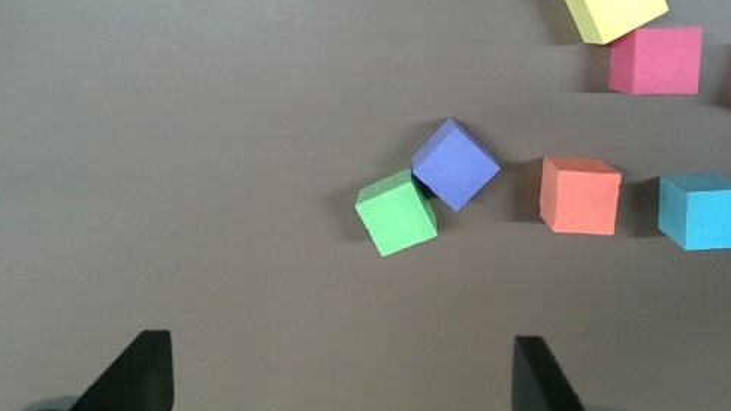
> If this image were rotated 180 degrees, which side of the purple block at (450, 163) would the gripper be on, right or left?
right
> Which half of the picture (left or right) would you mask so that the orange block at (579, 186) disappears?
right
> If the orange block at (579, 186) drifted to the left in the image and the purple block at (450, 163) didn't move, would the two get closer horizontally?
yes
